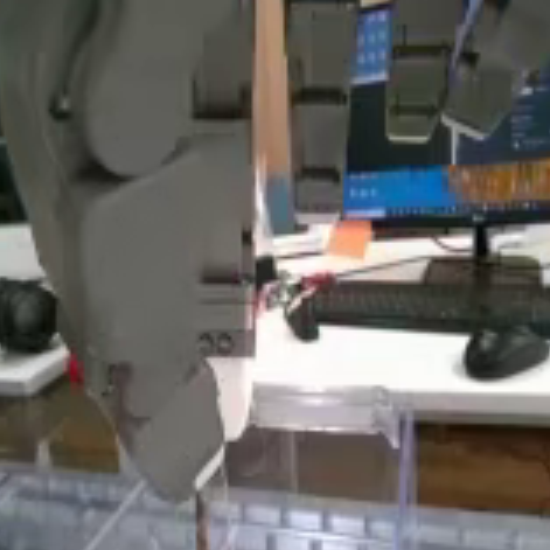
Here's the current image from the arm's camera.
How far is pixel (x=530, y=159) from me, looking through this camera? Report lengths in cm. Just the number. Answer: 77.5
Along the viewing direction, how far away is pixel (x=303, y=502)? Report lengths in cm. Just the number. Answer: 24.6
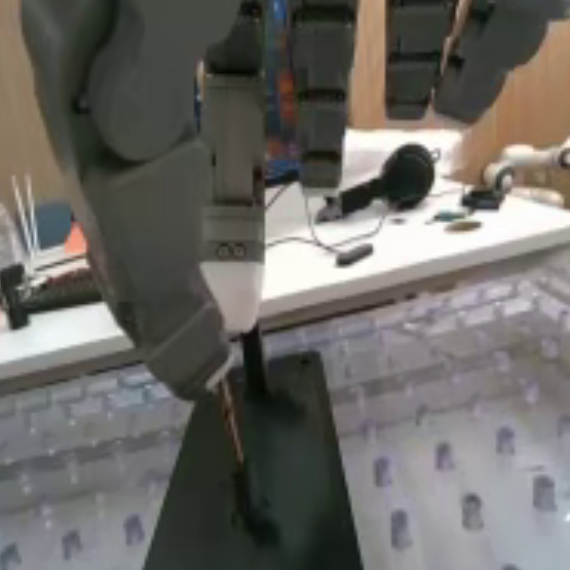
How far is pixel (x=63, y=294) from me, looking through this camera? Report lengths in cm. Just the number. Answer: 77.5
Along the viewing direction, how far away is pixel (x=63, y=269)? Report lengths in cm. Just the number. Answer: 111.2
